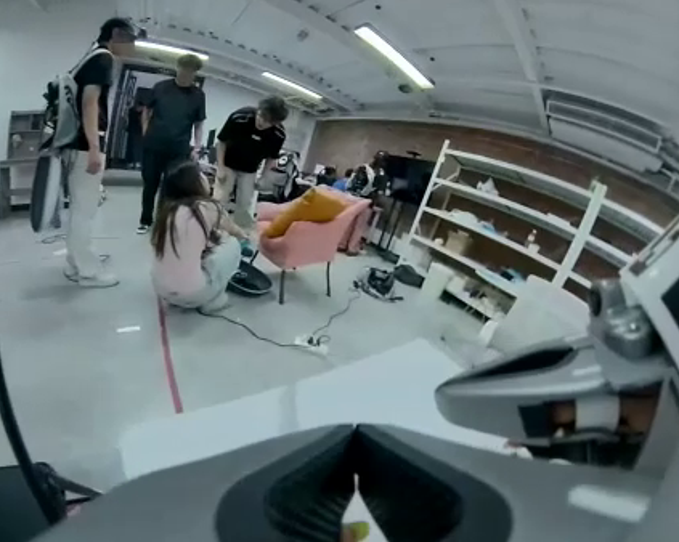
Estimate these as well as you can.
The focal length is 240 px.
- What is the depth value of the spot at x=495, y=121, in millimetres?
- ~2965 millimetres
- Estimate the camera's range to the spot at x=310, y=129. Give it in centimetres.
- ~606.6 centimetres
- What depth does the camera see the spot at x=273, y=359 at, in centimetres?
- ~117.7 centimetres
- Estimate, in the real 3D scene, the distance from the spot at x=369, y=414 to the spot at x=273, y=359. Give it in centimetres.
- ~79.0 centimetres
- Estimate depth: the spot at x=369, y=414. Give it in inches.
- ~20.2 inches
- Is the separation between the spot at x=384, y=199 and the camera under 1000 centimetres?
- yep
